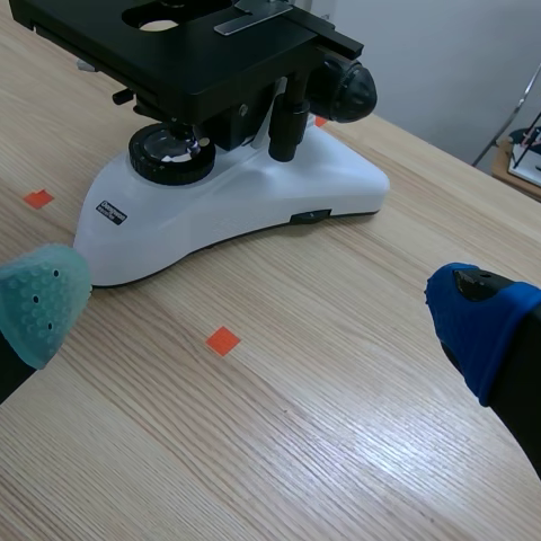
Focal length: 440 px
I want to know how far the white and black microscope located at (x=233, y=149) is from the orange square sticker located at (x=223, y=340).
15.9 centimetres.

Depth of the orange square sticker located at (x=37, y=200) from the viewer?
39.3 centimetres.

